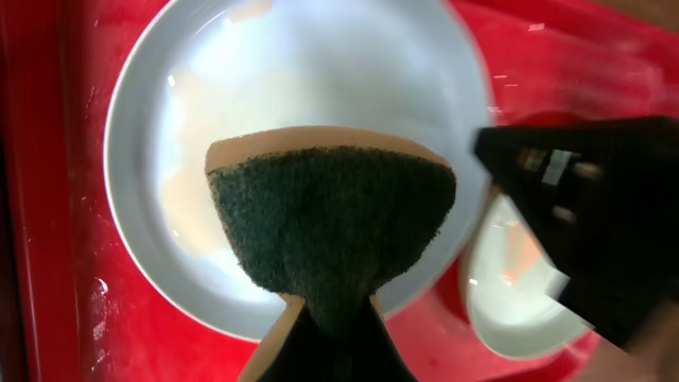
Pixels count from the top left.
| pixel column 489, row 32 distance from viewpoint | 19.2 cm. |
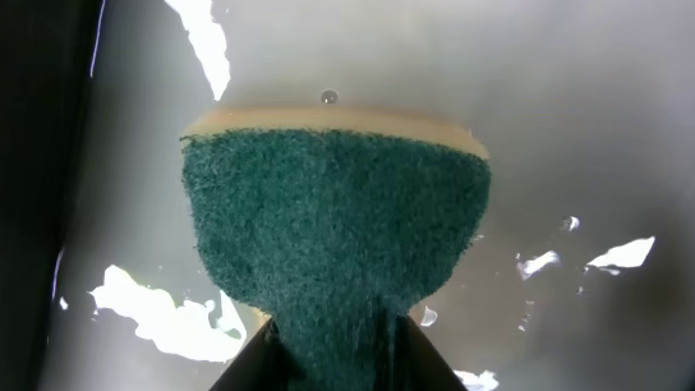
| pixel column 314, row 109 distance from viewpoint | 9.6 cm. |
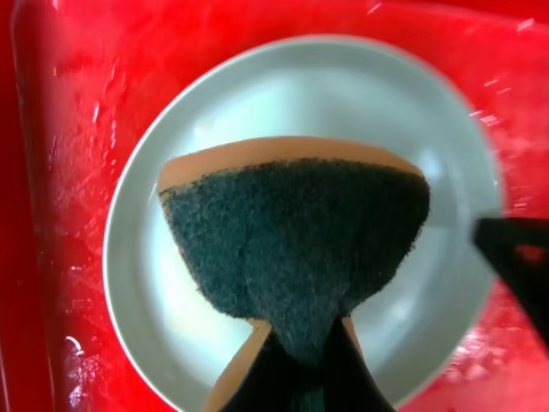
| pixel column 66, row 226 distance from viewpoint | 15.8 cm. |
